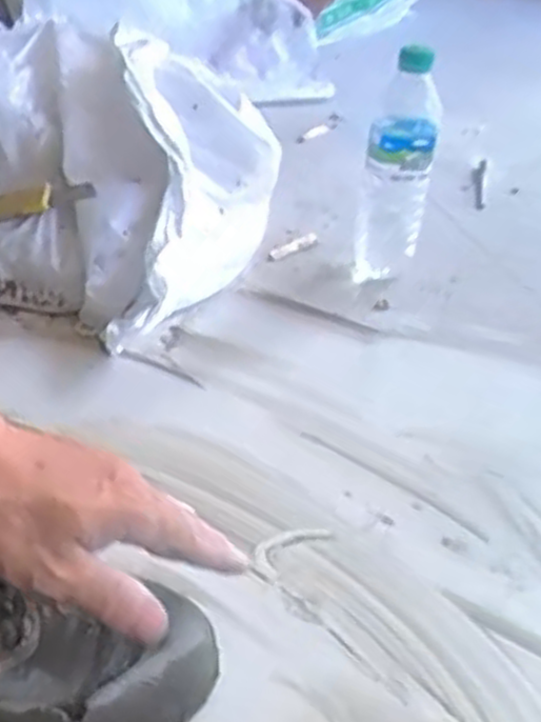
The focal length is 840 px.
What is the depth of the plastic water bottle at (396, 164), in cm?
81.4
